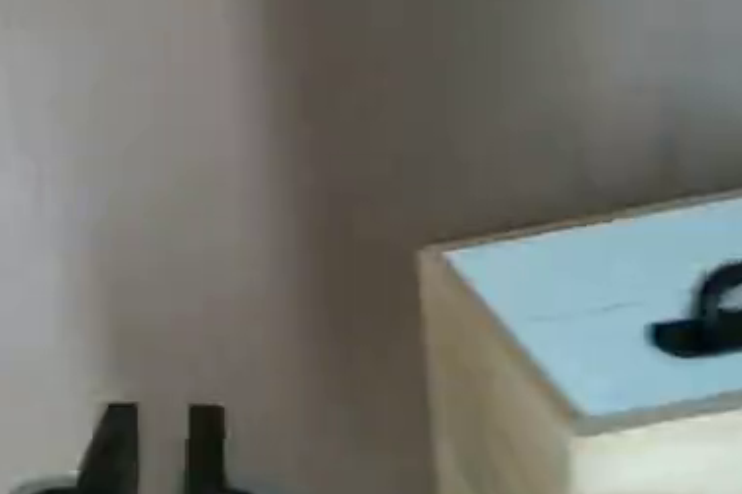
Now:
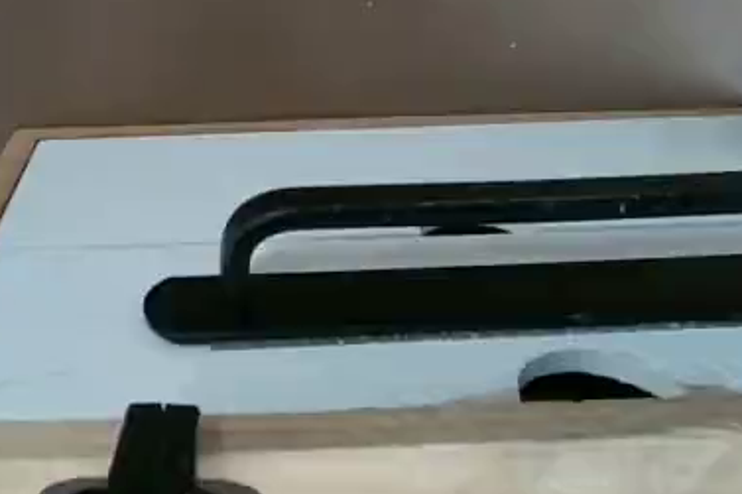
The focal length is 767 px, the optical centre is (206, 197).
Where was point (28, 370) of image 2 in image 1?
[612, 379]
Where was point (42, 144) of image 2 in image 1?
[445, 252]
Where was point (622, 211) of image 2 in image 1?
out of view
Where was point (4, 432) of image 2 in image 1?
[638, 407]
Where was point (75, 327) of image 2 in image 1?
[611, 354]
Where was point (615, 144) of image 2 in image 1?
out of view
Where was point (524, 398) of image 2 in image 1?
out of view
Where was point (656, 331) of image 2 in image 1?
out of view
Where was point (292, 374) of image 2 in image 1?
out of view
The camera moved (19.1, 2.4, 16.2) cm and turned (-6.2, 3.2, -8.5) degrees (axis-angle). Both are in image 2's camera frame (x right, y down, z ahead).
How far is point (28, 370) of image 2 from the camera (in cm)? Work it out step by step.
In image 1: (612, 379)
Lens distortion: small
Without the rotation = (612, 379) rotated by (6.2, -3.2, 8.5) degrees = (527, 342)
Parallax in x = 527 − 28 = 499 px
Pixels from centre = 527 − 206 = 321 px
Depth = (focal length × move right − pixels from centre × move ahead) ÷ parallax = (767 × 19.1 − 321 × 16.2) ÷ 499 = (14649.7 − 5200.2) ÷ 499 = 9449.5 ÷ 499 = 18.9 cm
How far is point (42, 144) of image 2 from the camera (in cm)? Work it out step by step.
In image 1: (445, 252)
Lens distortion: small
Without the rotation = (445, 252) rotated by (6.2, -3.2, 8.5) degrees = (394, 200)
Parallax in x = 394 − 42 = 352 px
Pixels from centre = 394 − 206 = 188 px
Depth = (focal length × move right − pixels from centre × move ahead) ÷ parallax = (767 × 19.1 − 188 × 16.2) ÷ 352 = (14649.7 − 3045.6) ÷ 352 = 11604.1 ÷ 352 = 33.0 cm
